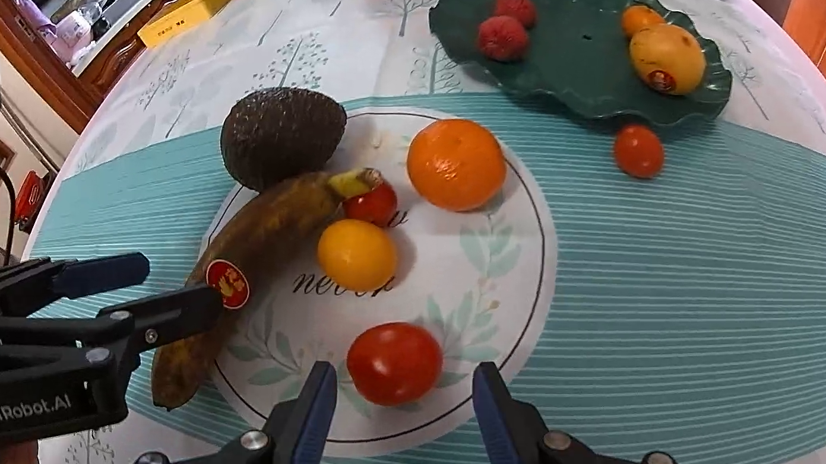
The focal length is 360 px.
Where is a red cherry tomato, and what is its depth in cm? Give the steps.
Position in the image: (394, 361)
Opposite edges: (349, 373), (441, 352)
Size in pixels = sqrt((441 - 349)^2 + (373 - 352)^2) = 94 px
Actual size: about 3.6 cm
Depth = focal length * actual size / size in pixels = 360 * 3.6 / 94 = 13.8 cm
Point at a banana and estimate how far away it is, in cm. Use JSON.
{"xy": [265, 233], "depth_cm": 15.6}
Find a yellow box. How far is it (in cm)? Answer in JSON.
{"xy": [199, 5], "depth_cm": 39.8}
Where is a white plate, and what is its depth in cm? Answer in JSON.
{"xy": [477, 276], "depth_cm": 16.4}
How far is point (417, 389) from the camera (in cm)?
13.1
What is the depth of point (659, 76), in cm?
16.2
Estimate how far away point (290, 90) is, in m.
0.17
